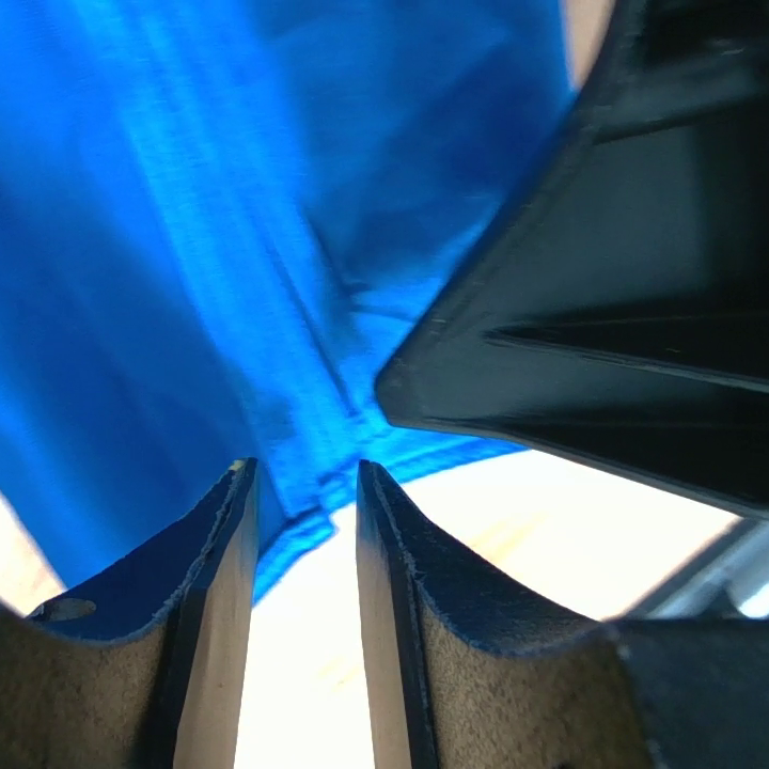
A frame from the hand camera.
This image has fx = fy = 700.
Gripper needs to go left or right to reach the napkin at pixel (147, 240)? left
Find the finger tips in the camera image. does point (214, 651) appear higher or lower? lower
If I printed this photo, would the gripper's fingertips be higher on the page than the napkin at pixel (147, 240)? no
